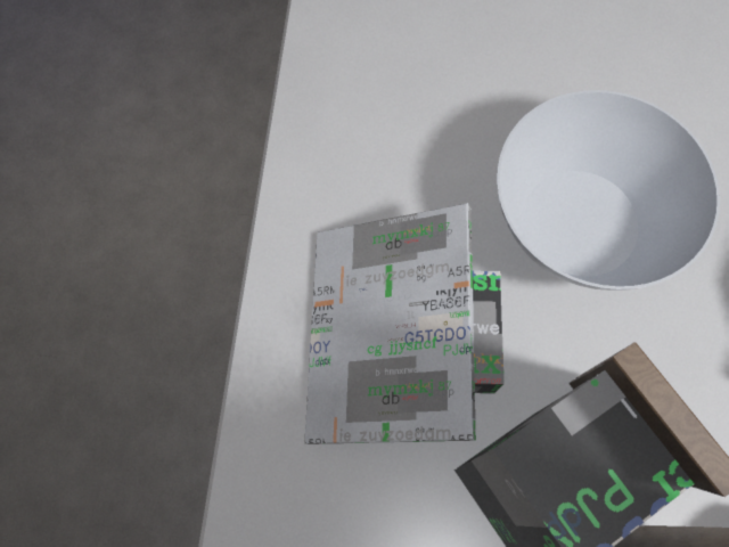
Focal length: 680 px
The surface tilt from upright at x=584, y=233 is 90 deg.
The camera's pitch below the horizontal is 70 deg.
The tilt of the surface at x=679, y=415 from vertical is 77 deg.
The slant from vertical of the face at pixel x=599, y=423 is 90 deg.
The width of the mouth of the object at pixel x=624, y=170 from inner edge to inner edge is 9 cm.
